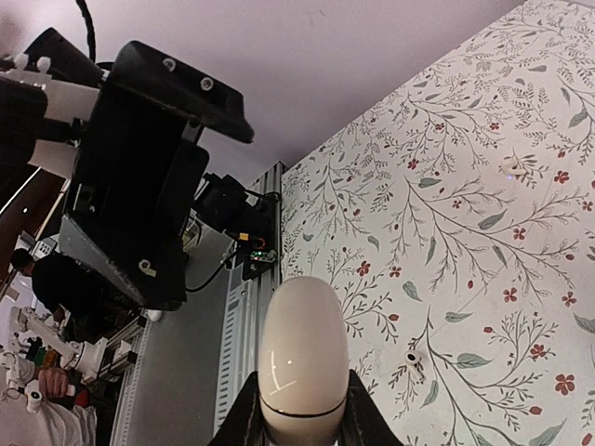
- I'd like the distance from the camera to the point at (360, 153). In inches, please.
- 20.6 inches
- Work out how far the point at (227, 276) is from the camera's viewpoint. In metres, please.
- 0.590 metres
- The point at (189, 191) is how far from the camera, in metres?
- 0.164 metres
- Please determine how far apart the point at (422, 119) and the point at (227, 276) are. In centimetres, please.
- 44.5 centimetres
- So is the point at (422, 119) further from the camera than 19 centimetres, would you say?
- yes
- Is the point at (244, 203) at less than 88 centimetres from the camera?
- yes
